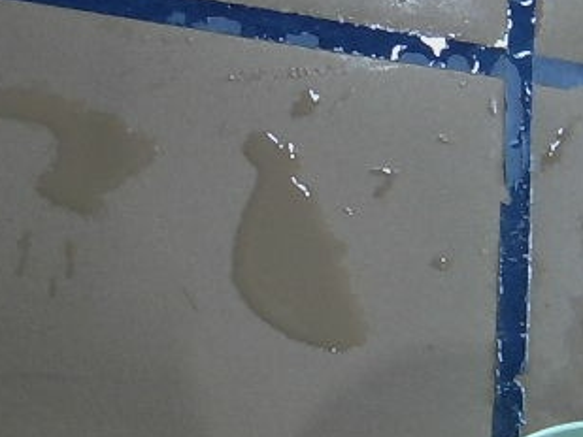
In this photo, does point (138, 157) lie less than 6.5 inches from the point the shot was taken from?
no
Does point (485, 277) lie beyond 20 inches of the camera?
no
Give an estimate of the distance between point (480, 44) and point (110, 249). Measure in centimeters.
~13.6 centimeters
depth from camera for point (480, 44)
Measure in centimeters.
~29.2 centimeters
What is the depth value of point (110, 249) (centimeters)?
~24.8 centimeters
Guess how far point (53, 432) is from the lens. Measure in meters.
~0.233 meters
